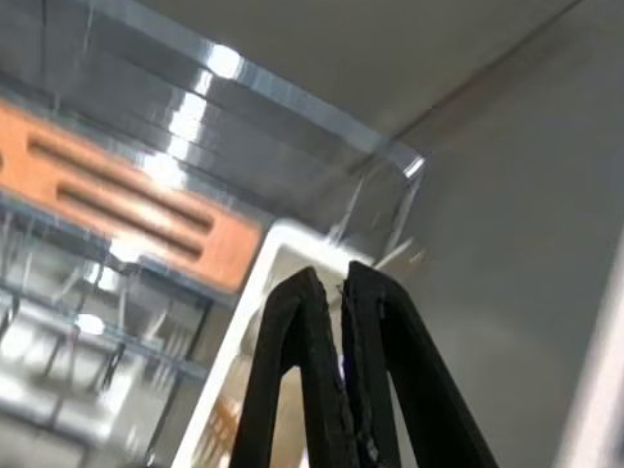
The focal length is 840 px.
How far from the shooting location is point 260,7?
61.6 centimetres

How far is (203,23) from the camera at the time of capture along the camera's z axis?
0.65 meters

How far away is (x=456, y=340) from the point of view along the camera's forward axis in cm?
40.8

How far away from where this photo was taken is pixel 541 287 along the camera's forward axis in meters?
0.36

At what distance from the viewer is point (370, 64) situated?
64.6 cm

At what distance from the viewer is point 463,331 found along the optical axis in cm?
40.7

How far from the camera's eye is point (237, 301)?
48.6 centimetres

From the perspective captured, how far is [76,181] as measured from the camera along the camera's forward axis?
48.2 centimetres

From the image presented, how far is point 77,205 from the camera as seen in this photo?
0.48 metres
